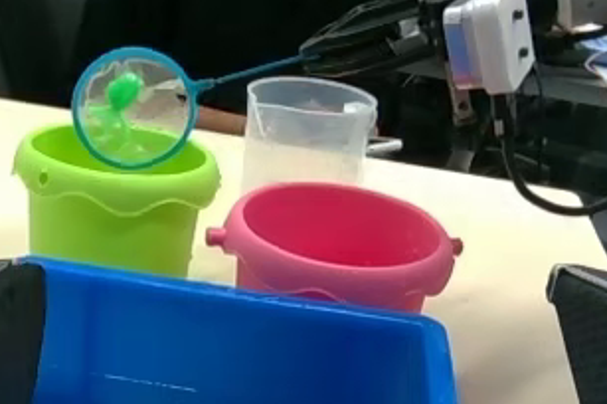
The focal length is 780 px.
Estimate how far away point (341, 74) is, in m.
0.428
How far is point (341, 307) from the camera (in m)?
0.323
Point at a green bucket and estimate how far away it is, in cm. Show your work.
Position in the image: (101, 214)
Edge pixels: (27, 186), (197, 211)
Size in pixels = √((197 − 27)² + (211 − 186)²) = 172 px
True size ≈ 8.7 cm
Depth = focal length × true size ÷ size in pixels = 780 × 8.7 ÷ 172 = 39.5 cm
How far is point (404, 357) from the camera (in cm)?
32.0
